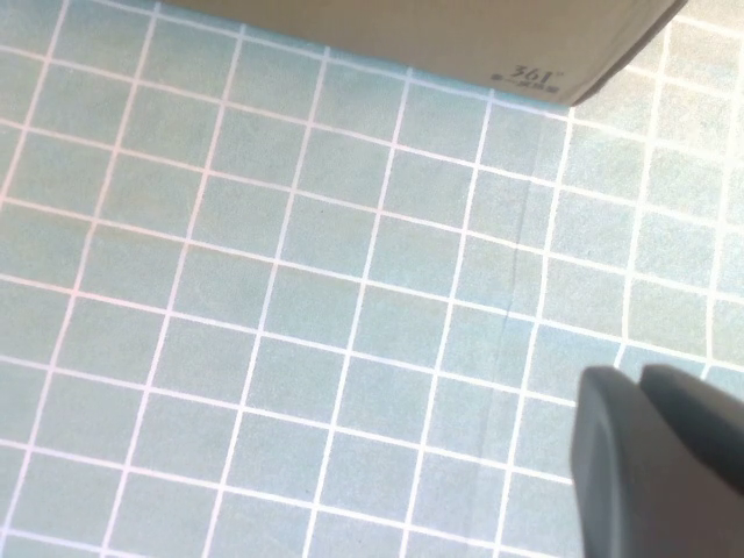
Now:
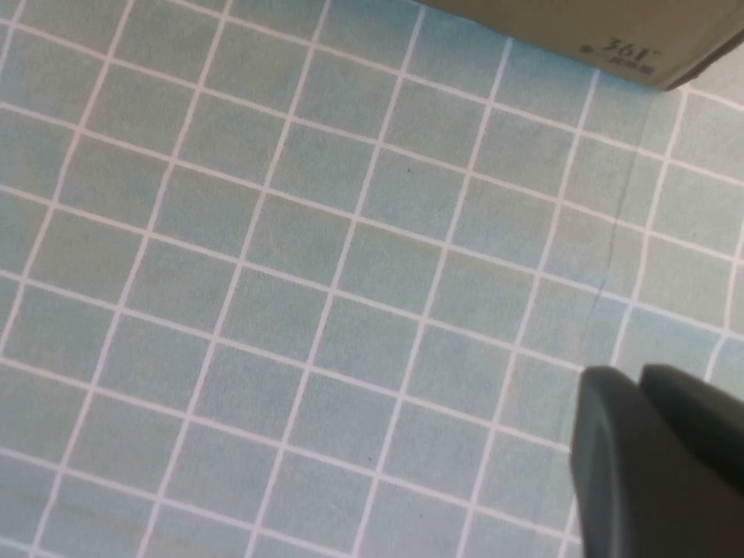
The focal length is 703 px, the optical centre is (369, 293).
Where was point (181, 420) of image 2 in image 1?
[120, 471]
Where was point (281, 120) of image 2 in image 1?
[198, 174]
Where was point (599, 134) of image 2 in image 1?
[495, 167]
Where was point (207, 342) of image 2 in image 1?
[140, 393]
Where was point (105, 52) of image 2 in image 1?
[22, 122]
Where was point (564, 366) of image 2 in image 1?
[481, 385]
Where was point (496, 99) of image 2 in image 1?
[399, 141]
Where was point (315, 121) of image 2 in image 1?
[231, 173]
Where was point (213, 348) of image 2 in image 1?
[146, 398]
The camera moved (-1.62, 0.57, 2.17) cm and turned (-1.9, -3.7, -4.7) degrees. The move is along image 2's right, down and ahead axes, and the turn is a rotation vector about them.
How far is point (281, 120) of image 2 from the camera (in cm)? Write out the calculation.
In image 1: (198, 174)
Lens distortion: small
Corrected for the turn = (198, 174) rotated by (1.9, 3.7, 4.7) degrees = (256, 140)
Disparity in x = 256 - 281 = -25 px
Pixels from centre = 256 - 369 = -113 px
Depth = (focal length * move right - pixels from centre * move ahead) / disparity = (703 * (-1.62) - (-113) * 2.17) / (-25) = (-1138.86 - (-245.21)) / (-25) = -893.65 / (-25) = 35.7 cm
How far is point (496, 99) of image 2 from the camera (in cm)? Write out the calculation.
In image 1: (399, 141)
Lens distortion: small
Corrected for the turn = (399, 141) rotated by (1.9, 3.7, 4.7) degrees = (459, 120)
Disparity in x = 459 - 496 = -37 px
Pixels from centre = 459 - 369 = 90 px
Depth = (focal length * move right - pixels from centre * move ahead) / disparity = (703 * (-1.62) - 90 * 2.17) / (-37) = (-1138.86 - 195.3) / (-37) = -1334.16 / (-37) = 36.1 cm
